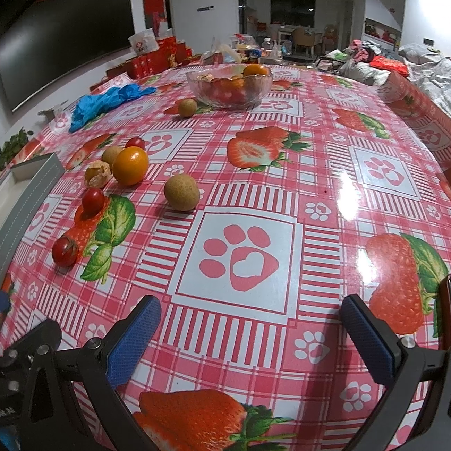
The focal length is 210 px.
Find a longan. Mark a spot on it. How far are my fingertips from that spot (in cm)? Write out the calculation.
Where the fingertips would meet: pixel (251, 295), depth ≈ 12.9 cm
Longan: pixel (182, 192), depth ≈ 13.7 cm
Ahead = object depth − fingertip depth = 13.7 − 12.9 = 0.8 cm
Right of the fingertips ≈ -4.7 cm
Down from the fingertips ≈ -6.7 cm
Straight-line distance = √(ahead² + right² + down²) = √(0.8² + (-4.7)² + (-6.7)²) = 8.2 cm
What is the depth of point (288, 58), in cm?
53.4
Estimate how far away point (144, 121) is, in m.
0.252
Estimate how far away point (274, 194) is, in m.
0.158
